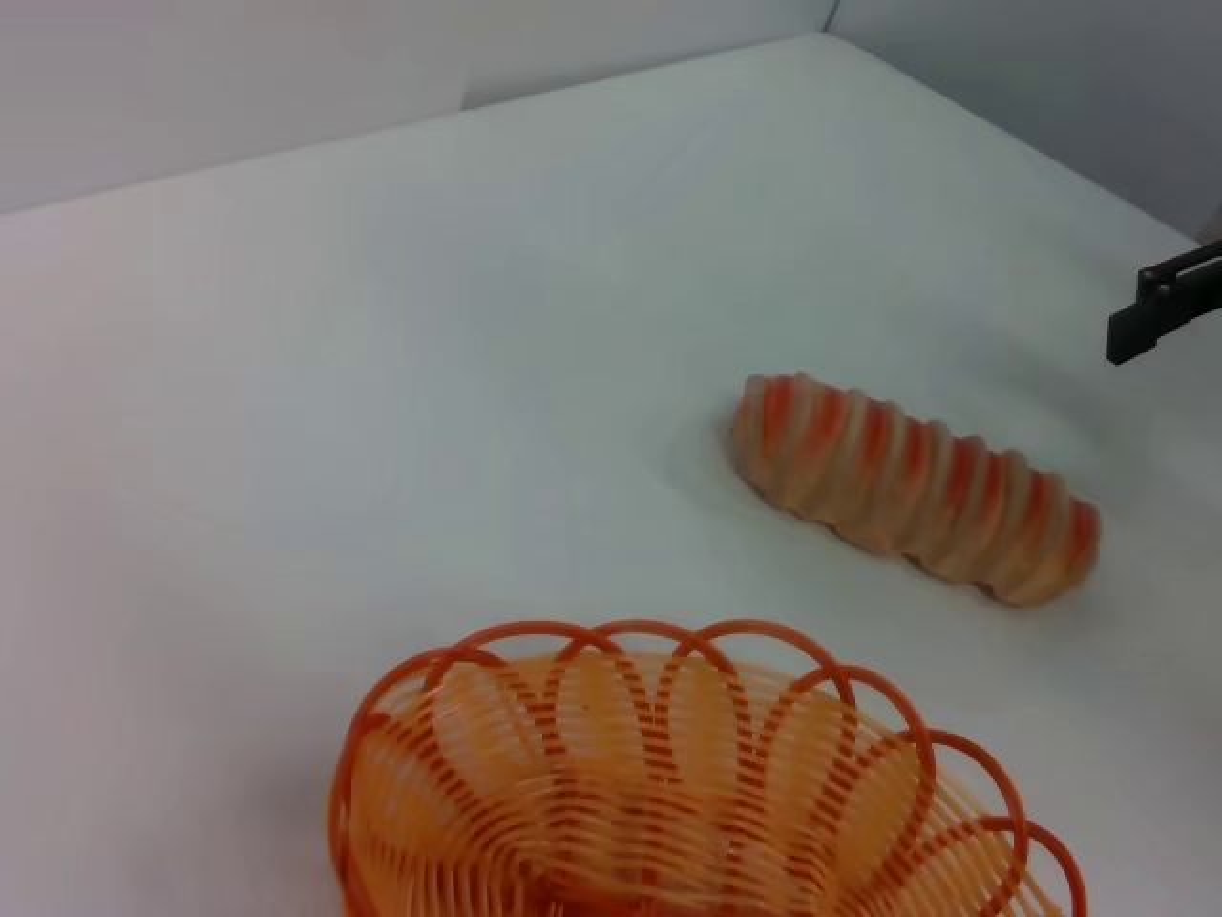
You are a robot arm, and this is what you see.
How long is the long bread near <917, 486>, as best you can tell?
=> 13.6 centimeters or so.
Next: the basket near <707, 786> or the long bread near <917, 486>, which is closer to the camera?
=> I'd say the basket.
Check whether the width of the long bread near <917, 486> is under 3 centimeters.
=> Nope.
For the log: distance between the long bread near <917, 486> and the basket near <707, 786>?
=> Looks like 14.8 centimeters.
